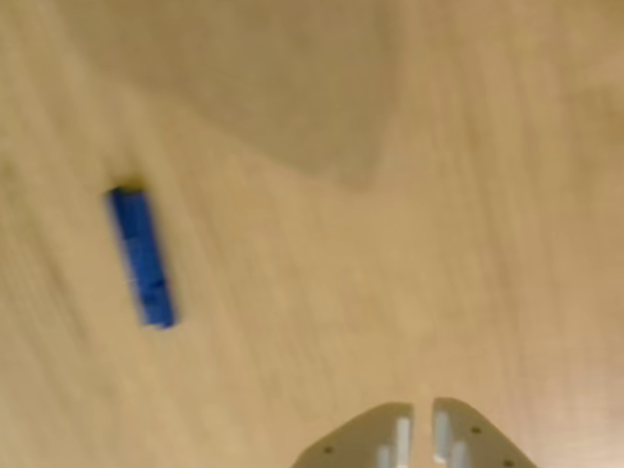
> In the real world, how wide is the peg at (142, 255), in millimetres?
12 mm
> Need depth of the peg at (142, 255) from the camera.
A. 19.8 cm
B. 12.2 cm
A. 19.8 cm
